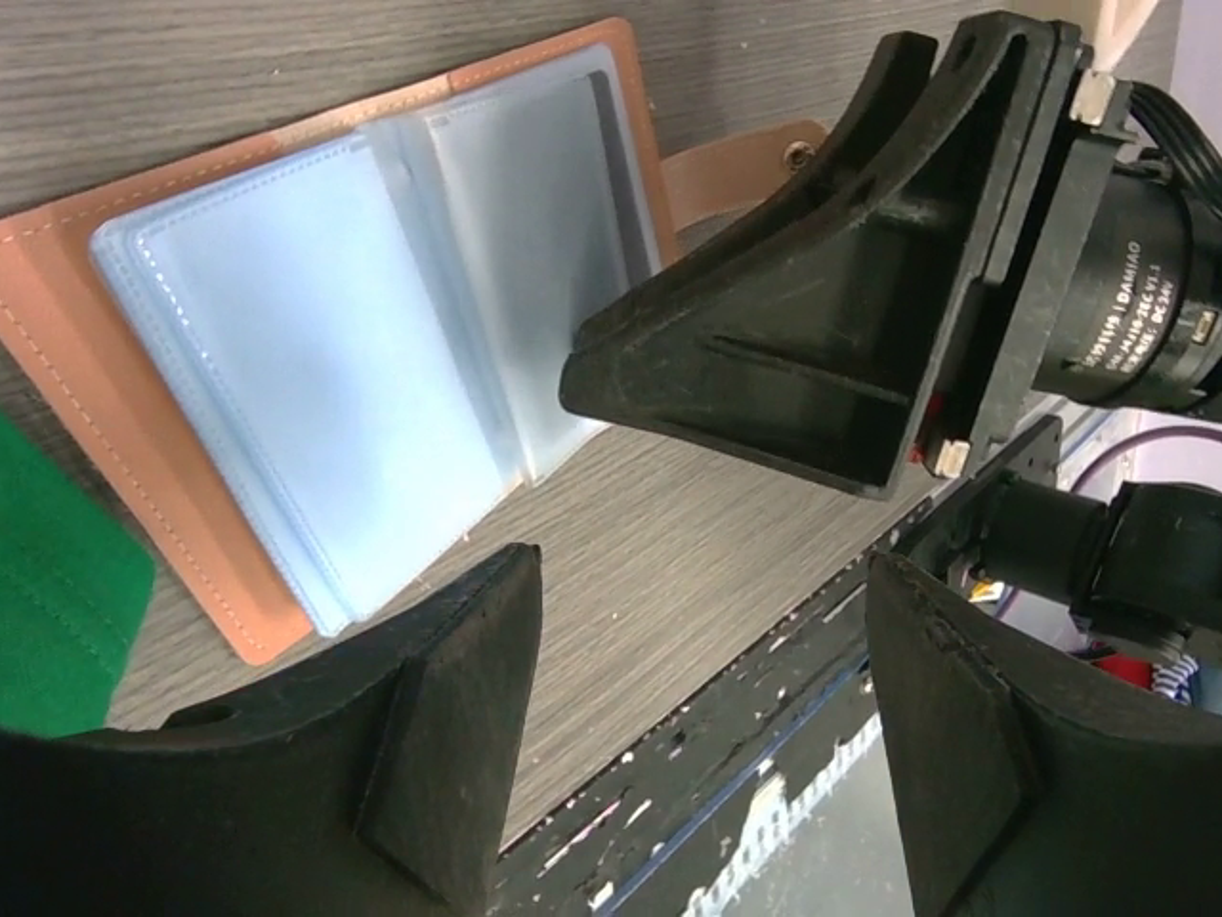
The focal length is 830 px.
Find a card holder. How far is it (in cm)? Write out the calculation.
Location: (358, 291)
Edge pixels: (344, 137), (483, 514)
Size in pixels = √((483 − 344)² + (514 − 137)²) = 402 px
Actual size ≈ 9.5 cm
Distance = focal length × actual size / size in pixels = 830 × 9.5 / 402 = 19.6 cm
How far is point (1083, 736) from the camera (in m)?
0.064
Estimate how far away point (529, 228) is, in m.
0.211
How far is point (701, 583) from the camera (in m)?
0.314
